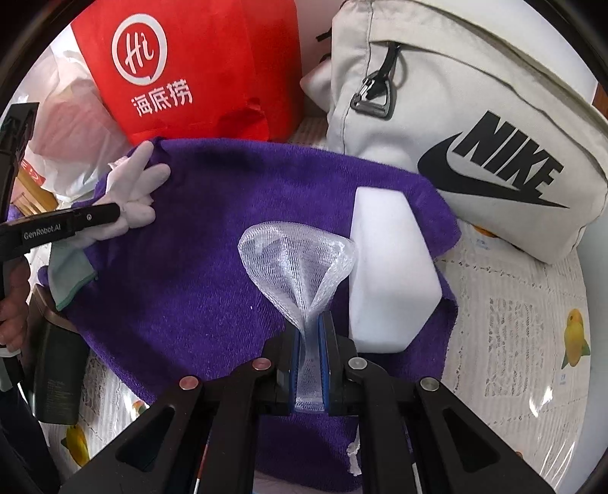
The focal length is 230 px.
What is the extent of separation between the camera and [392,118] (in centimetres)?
13.6

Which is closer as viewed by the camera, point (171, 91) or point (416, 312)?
point (416, 312)

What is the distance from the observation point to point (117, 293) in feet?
0.521

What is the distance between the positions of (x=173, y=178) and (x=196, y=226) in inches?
3.20

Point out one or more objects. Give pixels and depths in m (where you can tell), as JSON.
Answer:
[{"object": "purple towel", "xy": [213, 243], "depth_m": 0.176}, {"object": "mesh net", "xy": [300, 262]}, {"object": "white sponge", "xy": [391, 274], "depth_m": 0.084}]

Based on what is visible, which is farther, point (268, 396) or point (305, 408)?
point (305, 408)

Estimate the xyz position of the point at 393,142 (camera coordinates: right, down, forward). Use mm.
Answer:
(62, -85, 148)

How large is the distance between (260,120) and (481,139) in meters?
0.180

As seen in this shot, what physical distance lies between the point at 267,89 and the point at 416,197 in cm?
15.4

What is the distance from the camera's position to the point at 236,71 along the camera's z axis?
0.440ft

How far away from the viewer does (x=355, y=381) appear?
71mm

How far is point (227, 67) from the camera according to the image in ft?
0.427

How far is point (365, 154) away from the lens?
0.168m

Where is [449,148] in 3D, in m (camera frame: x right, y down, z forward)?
(0.097, -0.076, 0.127)

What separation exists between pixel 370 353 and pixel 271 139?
199 millimetres

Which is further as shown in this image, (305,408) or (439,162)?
(439,162)

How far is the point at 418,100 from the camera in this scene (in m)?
0.120

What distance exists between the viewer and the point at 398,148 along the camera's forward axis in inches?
5.87
